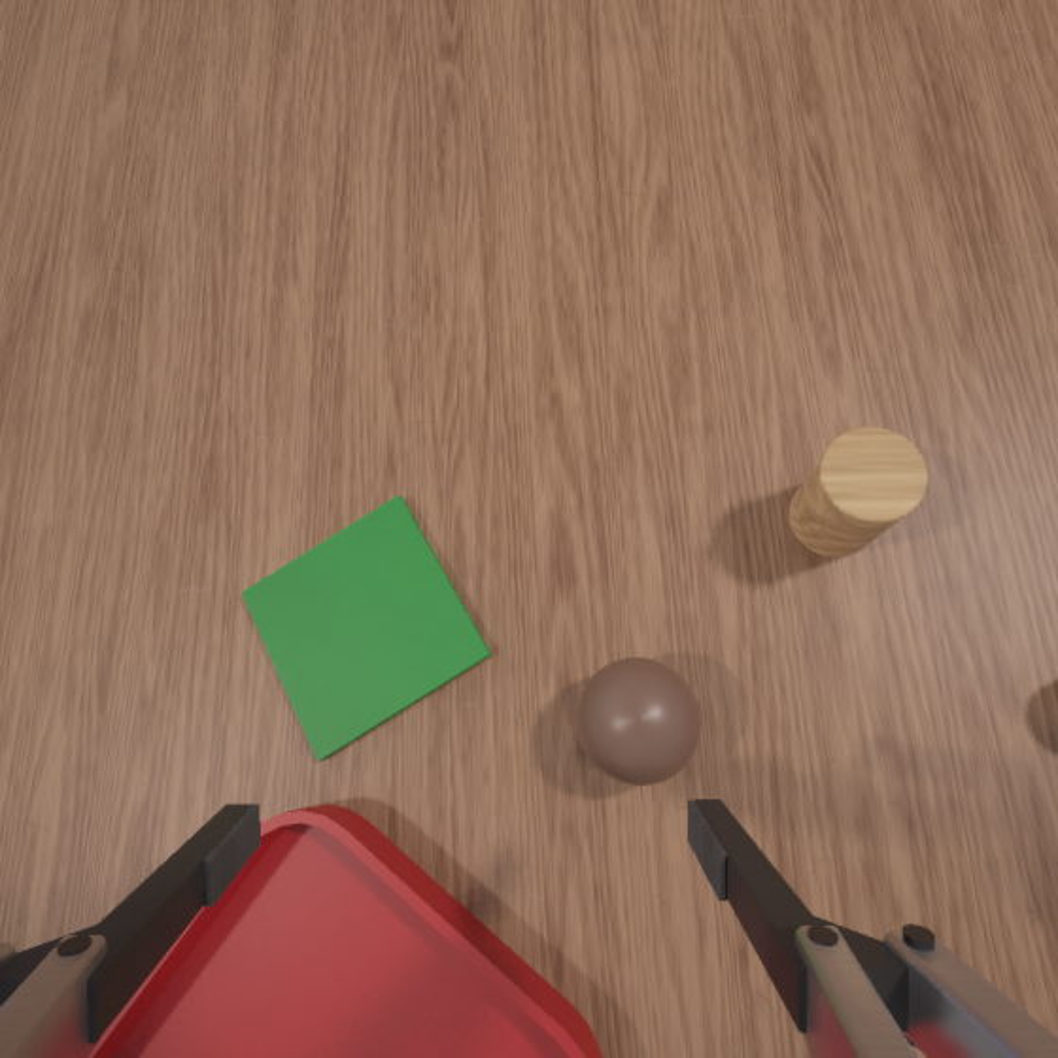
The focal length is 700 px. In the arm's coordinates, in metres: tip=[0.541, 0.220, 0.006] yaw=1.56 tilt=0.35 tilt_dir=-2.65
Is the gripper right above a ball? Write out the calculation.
Ball: pixel (639, 720)
Spot straight below the gripper: (536, 785)
Offset right in the image ≈ 0.039 m
Offset up in the image ≈ 0.022 m
Image right, in the arm's axes = (cos(yaw), sin(yaw)) = (cos(1.56), sin(1.56)) = (0.011, 1.000)
Image up, in the arm's axes = (-sin(yaw), cos(yaw)) = (-1.000, 0.011)
Move = offset right * image right + offset up * image up = 0.039 * (0.011, 1.000) + 0.022 * (-1.000, 0.011) = (-0.022, 0.039) m
New position = tip + move = (0.541, 0.220) + (-0.022, 0.039) = (0.519, 0.259) m
Length of the move = sqrt((-0.022)^2 + 0.039^2) = 0.045 m
Lined up (within 0.02 m)? 0.045 >= 0.02, so no
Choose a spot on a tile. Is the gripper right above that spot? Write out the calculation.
Tile: pixel (363, 628)
Spot straight below the gripper: (536, 785)
Offset right in the image ≈ -0.070 m
Offset up in the image ≈ 0.059 m
Image right, in the arm's axes = (cos(yaw), sin(yaw)) = (cos(1.56), sin(1.56)) = (0.011, 1.000)
Image up, in the arm's axes = (-sin(yaw), cos(yaw)) = (-1.000, 0.011)
Move = offset right * image right + offset up * image up = -0.070 * (0.011, 1.000) + 0.059 * (-1.000, 0.011) = (-0.060, -0.069) m
New position = tip + move = (0.541, 0.220) + (-0.060, -0.069) = (0.481, 0.151) m
Length of the move = sqrt((-0.060)^2 + (-0.069)^2) = 0.091 m
Lined up (within 0.02 m)? 0.091 >= 0.02, so no
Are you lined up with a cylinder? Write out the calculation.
Cylinder: pixel (858, 492)
Spot straight below the gripper: (536, 785)
Offset right in the image ≈ 0.112 m
Offset up in the image ≈ 0.092 m
Image right, in the arm's axes = (cos(yaw), sin(yaw)) = (cos(1.56), sin(1.56)) = (0.011, 1.000)
Image up, in the arm's axes = (-sin(yaw), cos(yaw)) = (-1.000, 0.011)
Move = offset right * image right + offset up * image up = 0.112 * (0.011, 1.000) + 0.092 * (-1.000, 0.011) = (-0.091, 0.113) m
New position = tip + move = (0.541, 0.220) + (-0.091, 0.113) = (0.450, 0.333) m
Length of the move = sqrt((-0.091)^2 + 0.113^2) = 0.145 m
Lined up (within 0.02 m)? 0.145 >= 0.02, so no
